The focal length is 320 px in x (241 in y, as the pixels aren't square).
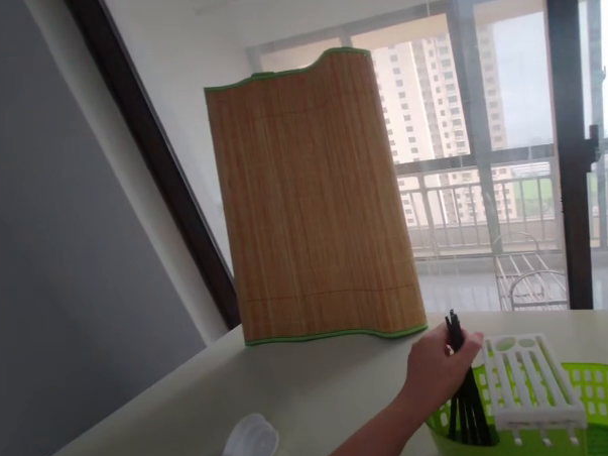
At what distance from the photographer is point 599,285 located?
2029 millimetres

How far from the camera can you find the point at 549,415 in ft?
0.733

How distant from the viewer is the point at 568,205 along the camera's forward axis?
58.8 centimetres

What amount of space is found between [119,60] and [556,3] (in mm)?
1098

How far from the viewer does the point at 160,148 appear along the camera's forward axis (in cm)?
116.0

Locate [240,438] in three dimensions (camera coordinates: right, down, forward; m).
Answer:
(-0.080, 0.402, 0.535)

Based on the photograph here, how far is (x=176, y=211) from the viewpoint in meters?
1.226

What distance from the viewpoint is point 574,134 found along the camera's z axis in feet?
1.729

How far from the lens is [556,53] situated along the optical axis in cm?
48.7

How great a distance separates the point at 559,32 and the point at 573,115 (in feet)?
0.683

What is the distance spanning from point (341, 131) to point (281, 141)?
15.4cm

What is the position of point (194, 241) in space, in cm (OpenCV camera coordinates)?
(-33.2, 5.6, 125.2)

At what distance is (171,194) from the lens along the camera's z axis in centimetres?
121.0

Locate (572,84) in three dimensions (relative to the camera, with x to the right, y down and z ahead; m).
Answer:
(0.528, -0.392, 0.494)

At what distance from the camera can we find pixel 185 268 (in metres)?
1.257
